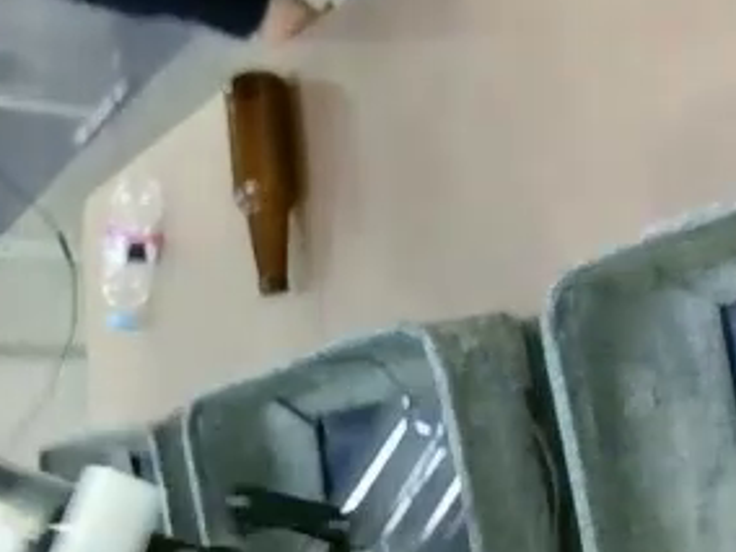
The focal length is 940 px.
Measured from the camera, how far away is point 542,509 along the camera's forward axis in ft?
1.650

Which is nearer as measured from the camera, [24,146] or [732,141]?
[732,141]

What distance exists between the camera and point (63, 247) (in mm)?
2200

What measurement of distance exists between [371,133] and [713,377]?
0.356 meters

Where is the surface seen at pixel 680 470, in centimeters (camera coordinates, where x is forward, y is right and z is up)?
(44.5, 15.6, -9.1)

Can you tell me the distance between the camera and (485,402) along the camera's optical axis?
1.618ft

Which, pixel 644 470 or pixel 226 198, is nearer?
pixel 644 470

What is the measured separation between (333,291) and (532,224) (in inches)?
8.42

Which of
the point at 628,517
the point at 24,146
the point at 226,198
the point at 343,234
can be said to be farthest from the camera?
the point at 24,146

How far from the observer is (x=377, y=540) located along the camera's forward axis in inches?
26.28

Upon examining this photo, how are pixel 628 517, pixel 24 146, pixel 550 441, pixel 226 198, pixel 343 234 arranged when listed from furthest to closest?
pixel 24 146 → pixel 226 198 → pixel 343 234 → pixel 550 441 → pixel 628 517

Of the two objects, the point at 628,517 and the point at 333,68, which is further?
the point at 333,68

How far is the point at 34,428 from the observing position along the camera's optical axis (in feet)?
6.698

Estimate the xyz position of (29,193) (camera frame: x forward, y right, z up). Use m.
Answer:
(3.691, -1.362, 0.365)

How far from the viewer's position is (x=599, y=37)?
550 millimetres

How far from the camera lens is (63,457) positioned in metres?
0.943

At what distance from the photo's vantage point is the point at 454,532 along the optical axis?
606 millimetres

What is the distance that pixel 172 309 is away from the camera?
3.195 ft

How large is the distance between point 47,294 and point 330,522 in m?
1.875

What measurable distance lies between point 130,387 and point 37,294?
3.903 feet

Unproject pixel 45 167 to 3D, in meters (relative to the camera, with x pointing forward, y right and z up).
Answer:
(3.554, -1.246, 0.451)

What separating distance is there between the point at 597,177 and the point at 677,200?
0.059m

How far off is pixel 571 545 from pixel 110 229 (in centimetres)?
65.7
